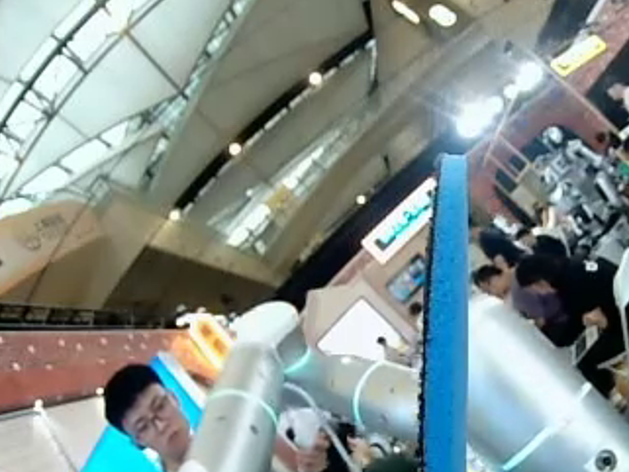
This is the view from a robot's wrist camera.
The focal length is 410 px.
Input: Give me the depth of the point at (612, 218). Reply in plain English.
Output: The range from the camera to the point at (612, 218) is 3.80m.
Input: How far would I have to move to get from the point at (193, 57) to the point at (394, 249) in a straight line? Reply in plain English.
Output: The Euclidean distance from the point at (193, 57) to the point at (394, 249) measures 4.57m.
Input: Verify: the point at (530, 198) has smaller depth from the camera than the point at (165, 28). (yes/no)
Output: No.
